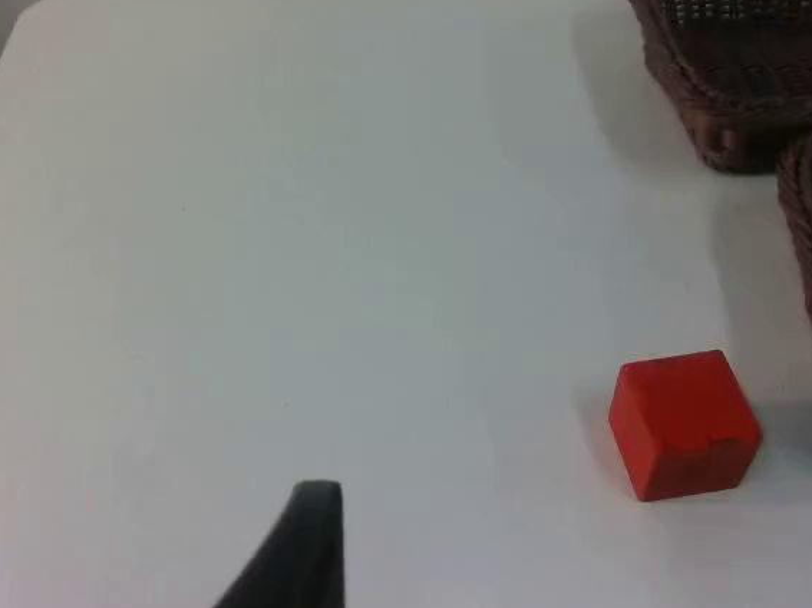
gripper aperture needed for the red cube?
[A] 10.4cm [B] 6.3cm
B
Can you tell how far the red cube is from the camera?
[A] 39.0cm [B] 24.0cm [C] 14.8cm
A
